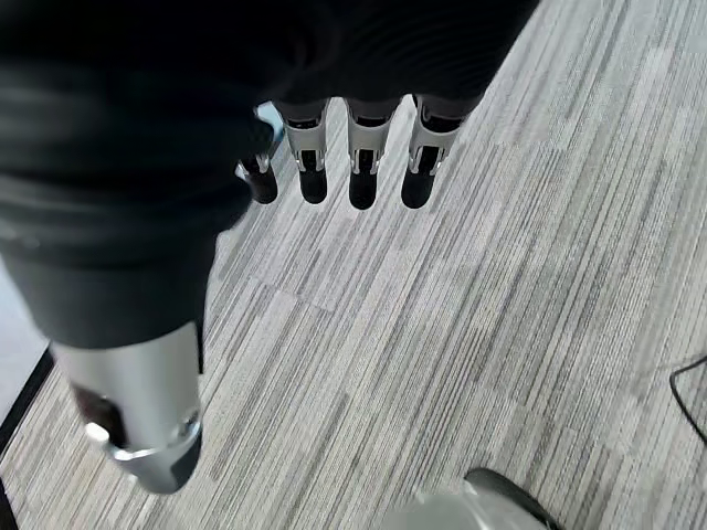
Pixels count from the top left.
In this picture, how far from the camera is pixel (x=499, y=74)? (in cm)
74.3 centimetres

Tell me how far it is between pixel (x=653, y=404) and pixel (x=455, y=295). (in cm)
29.4 centimetres

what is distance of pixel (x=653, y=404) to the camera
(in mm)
450 millimetres

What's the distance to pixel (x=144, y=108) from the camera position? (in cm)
5.1 centimetres

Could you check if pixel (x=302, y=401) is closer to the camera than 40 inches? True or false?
true

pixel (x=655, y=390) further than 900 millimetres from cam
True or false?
false

